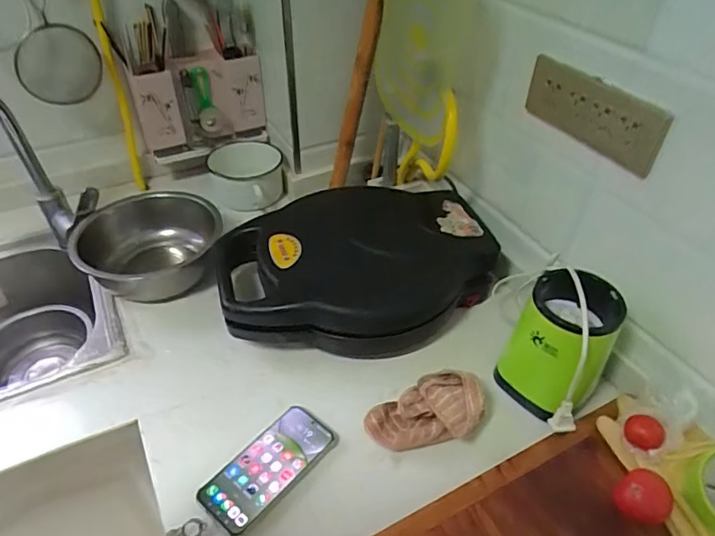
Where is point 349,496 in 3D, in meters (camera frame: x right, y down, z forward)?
(-0.009, 0.263, 0.587)

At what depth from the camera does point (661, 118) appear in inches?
20.74

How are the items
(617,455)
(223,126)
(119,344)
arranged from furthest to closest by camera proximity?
1. (223,126)
2. (119,344)
3. (617,455)

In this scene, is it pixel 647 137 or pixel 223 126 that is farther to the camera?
pixel 223 126

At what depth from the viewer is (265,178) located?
92.9cm

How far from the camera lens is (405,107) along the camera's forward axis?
848mm

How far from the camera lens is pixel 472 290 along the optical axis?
0.762 m

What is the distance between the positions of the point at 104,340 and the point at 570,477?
657 millimetres

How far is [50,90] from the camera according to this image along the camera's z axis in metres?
0.788

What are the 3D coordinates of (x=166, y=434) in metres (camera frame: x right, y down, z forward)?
(-0.237, 0.207, 0.635)

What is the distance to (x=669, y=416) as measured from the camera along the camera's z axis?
0.569 metres

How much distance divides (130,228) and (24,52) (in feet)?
0.969

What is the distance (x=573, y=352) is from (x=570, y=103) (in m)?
0.302

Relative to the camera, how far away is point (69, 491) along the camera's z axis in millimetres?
756

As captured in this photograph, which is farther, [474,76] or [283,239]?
[474,76]

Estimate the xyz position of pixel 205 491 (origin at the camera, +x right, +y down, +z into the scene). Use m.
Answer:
(-0.172, 0.254, 0.580)

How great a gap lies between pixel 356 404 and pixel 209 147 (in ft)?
1.918

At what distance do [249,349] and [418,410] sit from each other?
264mm

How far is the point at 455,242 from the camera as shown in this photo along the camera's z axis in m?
0.759

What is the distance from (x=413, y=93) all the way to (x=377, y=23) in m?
0.136

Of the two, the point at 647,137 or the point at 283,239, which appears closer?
the point at 647,137

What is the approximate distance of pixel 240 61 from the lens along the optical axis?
0.869 m

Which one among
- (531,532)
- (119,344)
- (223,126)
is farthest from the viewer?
(223,126)
